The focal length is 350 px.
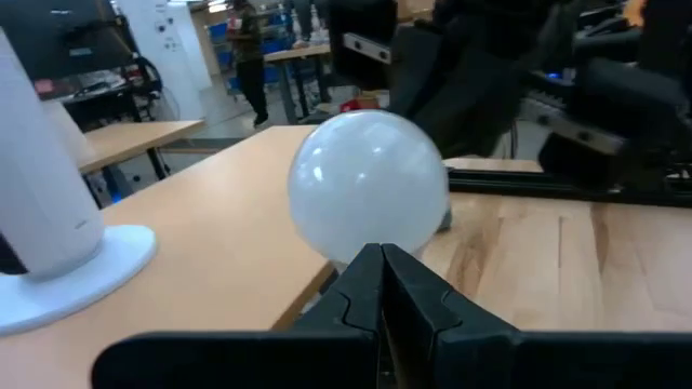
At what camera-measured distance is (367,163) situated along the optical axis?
5.35 inches

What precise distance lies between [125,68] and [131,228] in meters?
1.931

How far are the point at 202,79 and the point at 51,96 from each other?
3457 millimetres

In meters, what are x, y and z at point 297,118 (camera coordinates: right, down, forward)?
(-0.443, -0.687, 3.029)

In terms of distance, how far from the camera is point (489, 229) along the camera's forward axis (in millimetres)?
559

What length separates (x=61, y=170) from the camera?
567 millimetres

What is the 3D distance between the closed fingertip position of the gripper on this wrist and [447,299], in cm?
4.2

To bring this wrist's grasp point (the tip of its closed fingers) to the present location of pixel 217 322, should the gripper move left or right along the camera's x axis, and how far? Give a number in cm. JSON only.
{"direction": "left", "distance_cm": 18.4}

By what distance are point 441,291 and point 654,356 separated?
0.040m

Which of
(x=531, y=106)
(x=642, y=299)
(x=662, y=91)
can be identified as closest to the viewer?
(x=662, y=91)

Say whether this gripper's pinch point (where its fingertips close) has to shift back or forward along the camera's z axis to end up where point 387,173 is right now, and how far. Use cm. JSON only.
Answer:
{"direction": "forward", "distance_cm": 2.6}

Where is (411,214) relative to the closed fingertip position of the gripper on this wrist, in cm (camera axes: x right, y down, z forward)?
(1.4, -1.3, 2.6)

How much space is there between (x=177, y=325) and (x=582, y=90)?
1.673 ft

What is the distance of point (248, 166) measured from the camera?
1.013 metres

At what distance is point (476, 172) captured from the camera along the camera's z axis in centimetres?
71.6

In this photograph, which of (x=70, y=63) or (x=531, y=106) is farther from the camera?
(x=70, y=63)

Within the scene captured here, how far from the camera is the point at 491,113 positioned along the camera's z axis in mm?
182

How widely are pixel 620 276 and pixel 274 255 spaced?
1.587 ft

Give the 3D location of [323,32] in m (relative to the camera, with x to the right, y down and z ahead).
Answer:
(-0.185, -1.206, 2.552)

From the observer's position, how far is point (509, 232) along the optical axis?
54.1cm

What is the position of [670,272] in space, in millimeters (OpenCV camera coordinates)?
(389, 91, 419)

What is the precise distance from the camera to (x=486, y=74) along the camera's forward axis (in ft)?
0.555

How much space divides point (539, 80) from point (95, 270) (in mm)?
705

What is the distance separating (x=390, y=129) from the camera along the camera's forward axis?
0.146 meters

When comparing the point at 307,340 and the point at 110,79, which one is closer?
the point at 307,340

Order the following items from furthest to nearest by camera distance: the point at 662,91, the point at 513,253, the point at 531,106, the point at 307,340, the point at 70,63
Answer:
the point at 70,63 → the point at 513,253 → the point at 531,106 → the point at 662,91 → the point at 307,340

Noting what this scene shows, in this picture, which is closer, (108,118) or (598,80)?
(598,80)
